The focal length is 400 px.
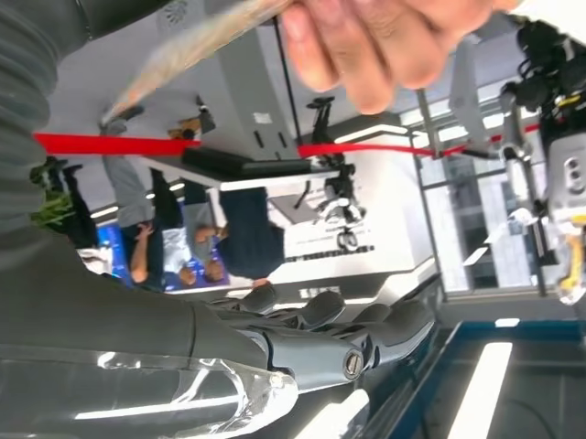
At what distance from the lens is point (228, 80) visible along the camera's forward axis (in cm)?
103.3

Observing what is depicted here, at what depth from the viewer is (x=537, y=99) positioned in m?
1.56

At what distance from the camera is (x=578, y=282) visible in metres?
1.52

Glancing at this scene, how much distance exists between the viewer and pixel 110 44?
231.8 cm

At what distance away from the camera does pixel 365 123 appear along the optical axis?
5.67 metres

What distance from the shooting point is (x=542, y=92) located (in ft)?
5.08

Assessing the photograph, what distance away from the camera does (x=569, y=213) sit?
153.9 cm

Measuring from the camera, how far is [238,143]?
102.7 cm

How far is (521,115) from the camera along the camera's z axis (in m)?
1.72
